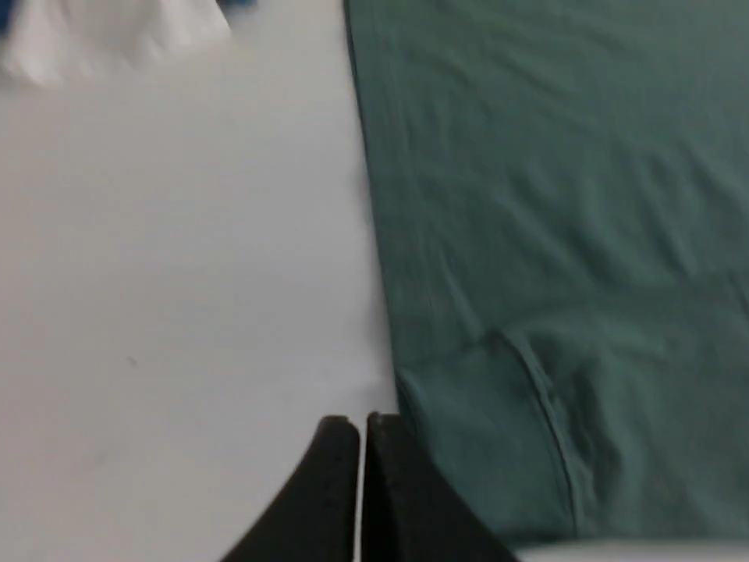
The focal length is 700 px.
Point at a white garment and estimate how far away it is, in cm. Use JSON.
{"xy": [76, 37], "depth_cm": 44.8}
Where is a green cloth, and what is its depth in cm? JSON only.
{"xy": [606, 133], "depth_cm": 40.3}
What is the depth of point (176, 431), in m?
0.32
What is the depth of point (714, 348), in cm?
32.8
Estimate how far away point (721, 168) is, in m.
0.38
